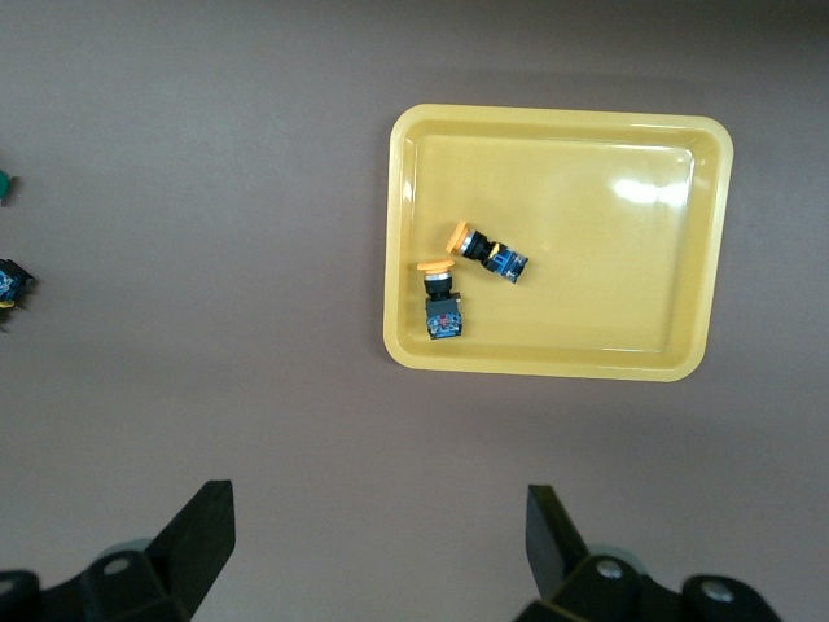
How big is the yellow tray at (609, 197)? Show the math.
Actual size ≈ 33.2 cm
Edge pixels: (387, 235), (717, 250)
Size in the image = √((717 − 387)² + (250 − 235)²) = 330 px
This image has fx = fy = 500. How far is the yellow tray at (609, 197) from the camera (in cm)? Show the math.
Depth = focal length × actual size ÷ size in the image = 500 × 33.2 ÷ 330 = 50.3 cm
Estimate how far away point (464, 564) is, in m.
0.592
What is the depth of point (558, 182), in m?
0.517
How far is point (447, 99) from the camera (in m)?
0.508
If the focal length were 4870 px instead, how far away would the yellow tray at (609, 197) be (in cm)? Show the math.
Depth = focal length × actual size ÷ size in the image = 4870 × 33.2 ÷ 330 = 490.0 cm
